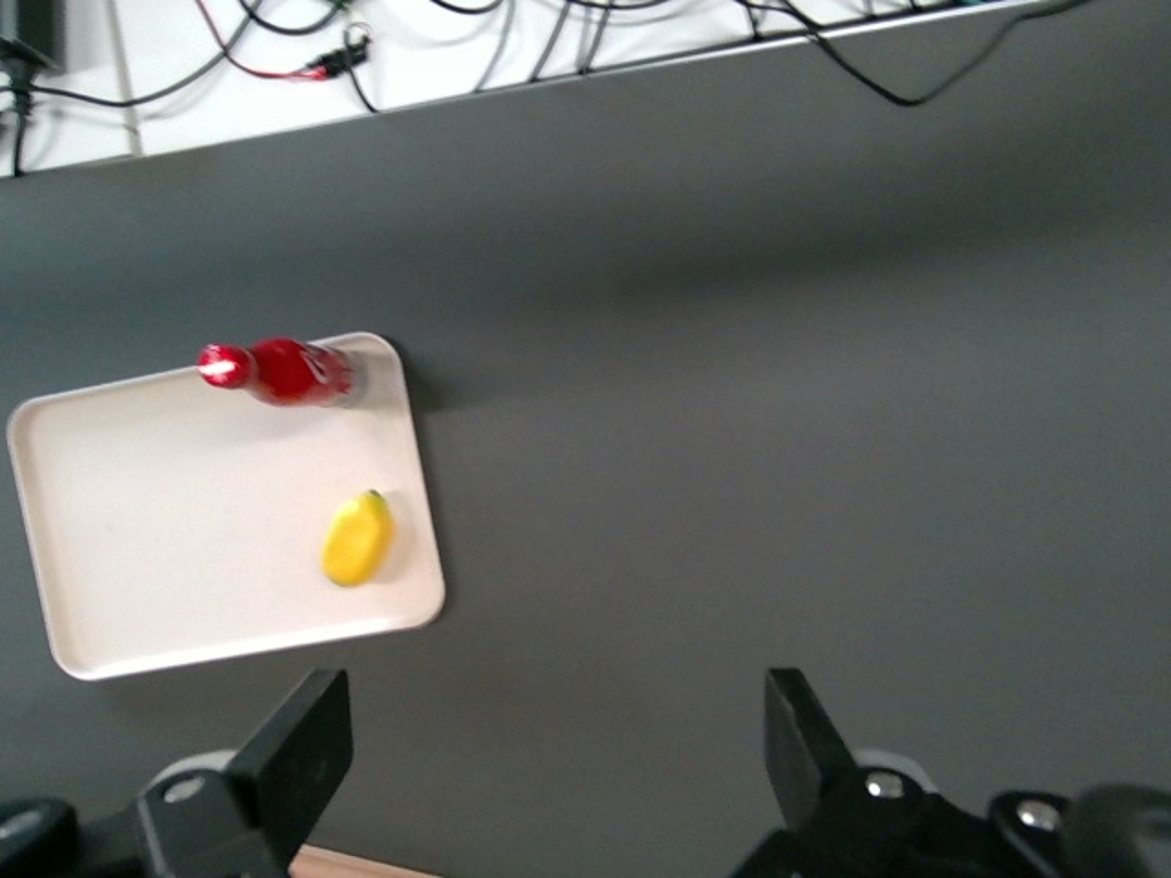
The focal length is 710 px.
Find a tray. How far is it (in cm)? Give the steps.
Position in the image: (165, 533)
Opposite edges: (29, 544), (420, 465)
Apparent size = sqrt((420 - 29)^2 + (544 - 465)^2) = 399 px
Actual size: about 38.0 cm
Depth = focal length * actual size / apparent size = 710 * 38.0 / 399 = 67.6 cm
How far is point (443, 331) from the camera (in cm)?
63.2
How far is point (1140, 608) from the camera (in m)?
0.608
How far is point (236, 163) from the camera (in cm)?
63.8
